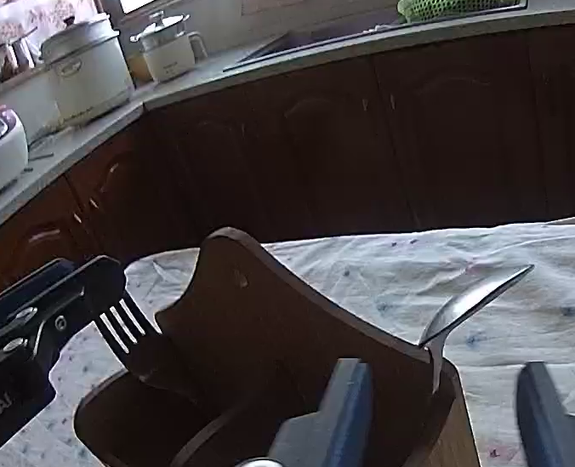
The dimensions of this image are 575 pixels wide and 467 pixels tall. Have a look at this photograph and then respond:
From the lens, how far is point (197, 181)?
5.217 ft

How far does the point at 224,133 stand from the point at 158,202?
307 millimetres

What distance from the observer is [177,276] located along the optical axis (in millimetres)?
585

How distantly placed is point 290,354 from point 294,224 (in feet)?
4.413

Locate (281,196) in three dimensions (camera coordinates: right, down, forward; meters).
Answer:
(-0.019, -0.104, 1.484)

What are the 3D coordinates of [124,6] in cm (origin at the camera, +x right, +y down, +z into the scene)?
(-81.6, -102.2, 220.5)

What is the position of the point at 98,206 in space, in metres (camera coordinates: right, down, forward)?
(-0.523, -0.072, 1.364)

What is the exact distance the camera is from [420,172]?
1268mm

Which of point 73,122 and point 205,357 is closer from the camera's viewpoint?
point 205,357

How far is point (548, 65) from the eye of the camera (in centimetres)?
99.0

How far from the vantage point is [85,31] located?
1.456m

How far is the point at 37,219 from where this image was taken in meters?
1.192

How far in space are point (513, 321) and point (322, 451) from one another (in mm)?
291

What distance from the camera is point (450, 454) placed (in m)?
0.145

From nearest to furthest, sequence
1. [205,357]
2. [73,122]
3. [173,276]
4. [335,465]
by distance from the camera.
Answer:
[335,465] → [205,357] → [173,276] → [73,122]

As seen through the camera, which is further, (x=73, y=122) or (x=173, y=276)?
(x=73, y=122)

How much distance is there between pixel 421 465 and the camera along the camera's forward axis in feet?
0.426

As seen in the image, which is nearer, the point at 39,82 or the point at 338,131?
the point at 338,131

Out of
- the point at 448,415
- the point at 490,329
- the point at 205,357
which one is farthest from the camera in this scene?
the point at 490,329

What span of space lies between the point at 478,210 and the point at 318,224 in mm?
453

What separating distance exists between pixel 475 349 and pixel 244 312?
206 millimetres

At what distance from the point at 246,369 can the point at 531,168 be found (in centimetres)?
112.2

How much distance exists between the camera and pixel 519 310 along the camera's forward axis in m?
0.342
